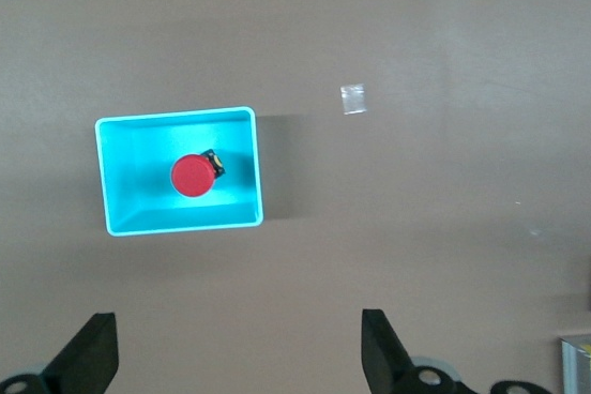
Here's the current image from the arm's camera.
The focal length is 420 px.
1. The red button seen at (194, 170) would end up on which side, right or left, if the picture were turned through 180°?
Options: left | right
right
2. For someone being photographed and looking back at this camera, is the cyan plastic tray seen at (141, 146) on their right or left?
Options: left | right
right
